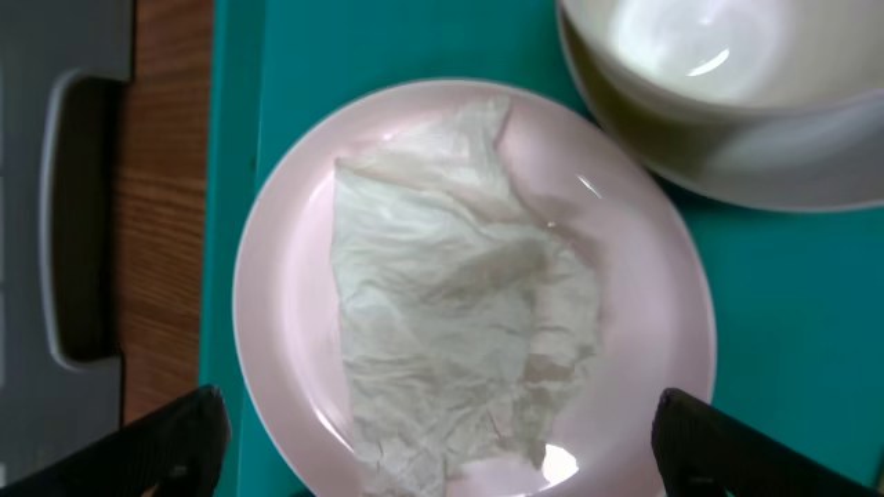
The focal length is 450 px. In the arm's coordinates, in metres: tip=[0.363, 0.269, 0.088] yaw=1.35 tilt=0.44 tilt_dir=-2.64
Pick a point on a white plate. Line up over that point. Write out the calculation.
White plate: at (618, 216)
Going straight down, the gripper lands at: (498, 321)
Offset right in the picture: about 0.039 m
Offset up in the picture: about 0.040 m
Picture right, in the arm's axes = (cos(yaw), sin(yaw)) = (cos(1.35), sin(1.35)) = (0.219, 0.976)
Picture up, in the arm's axes = (-sin(yaw), cos(yaw)) = (-0.976, 0.219)
Move = offset right * picture right + offset up * picture up = 0.039 * (0.219, 0.976) + 0.040 * (-0.976, 0.219) = (-0.030, 0.047) m
New position = tip + move = (0.363, 0.269) + (-0.030, 0.047) = (0.333, 0.316) m
Length of the move = sqrt((-0.030)^2 + 0.047^2) = 0.056 m
Already lined up (within 0.02 m)? 0.056 >= 0.02, so no
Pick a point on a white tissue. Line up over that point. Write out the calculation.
White tissue: at (467, 290)
Going straight down, the gripper lands at: (498, 321)
Offset right in the picture: about -0.012 m
Offset up in the picture: about 0.011 m
Picture right, in the arm's axes = (cos(yaw), sin(yaw)) = (cos(1.35), sin(1.35)) = (0.219, 0.976)
Picture up, in the arm's axes = (-sin(yaw), cos(yaw)) = (-0.976, 0.219)
Move = offset right * picture right + offset up * picture up = -0.012 * (0.219, 0.976) + 0.011 * (-0.976, 0.219) = (-0.013, -0.009) m
New position = tip + move = (0.363, 0.269) + (-0.013, -0.009) = (0.350, 0.260) m
Length of the move = sqrt((-0.013)^2 + (-0.009)^2) = 0.016 m
Already lined up (within 0.02 m)? 0.016 < 0.02, so yes
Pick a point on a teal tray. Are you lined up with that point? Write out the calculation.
Teal tray: at (308, 54)
Going straight down, the gripper lands at: (498, 321)
Offset right in the picture: about -0.091 m
Offset up in the picture: about 0.109 m
Picture right, in the arm's axes = (cos(yaw), sin(yaw)) = (cos(1.35), sin(1.35)) = (0.219, 0.976)
Picture up, in the arm's axes = (-sin(yaw), cos(yaw)) = (-0.976, 0.219)
Move = offset right * picture right + offset up * picture up = -0.091 * (0.219, 0.976) + 0.109 * (-0.976, 0.219) = (-0.126, -0.065) m
New position = tip + move = (0.363, 0.269) + (-0.126, -0.065) = (0.237, 0.204) m
Length of the move = sqrt((-0.126)^2 + (-0.065)^2) = 0.142 m
Lined up (within 0.02 m)? 0.142 >= 0.02, so no
